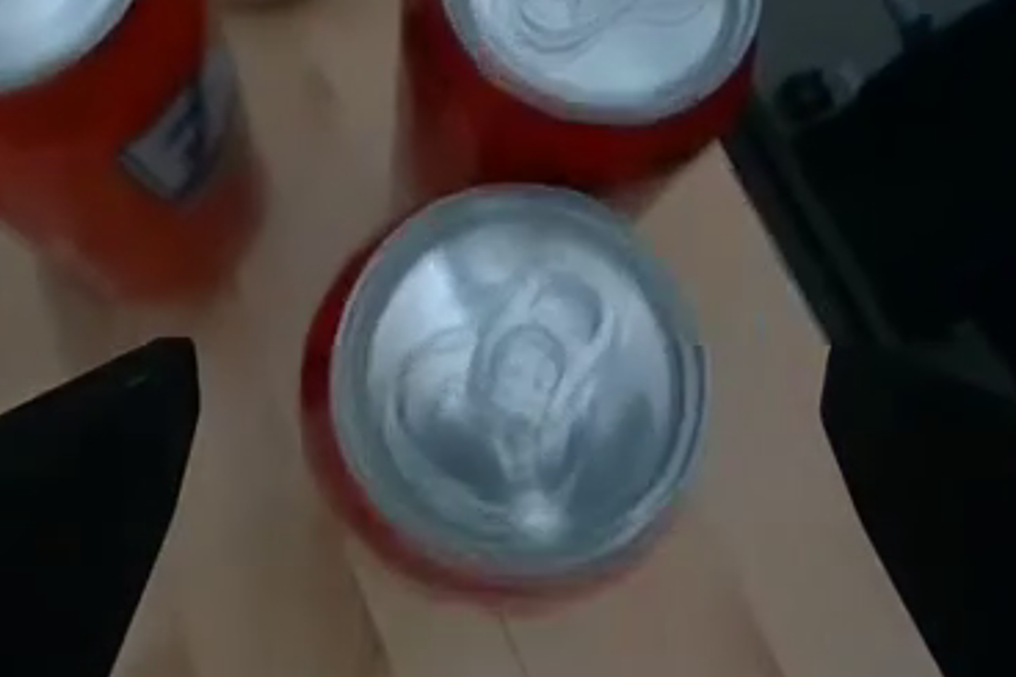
The estimated width of the placed can at column 503, row 377 is 6 centimeters.
In this image, the depth of the placed can at column 503, row 377 is roughly 13 centimeters.
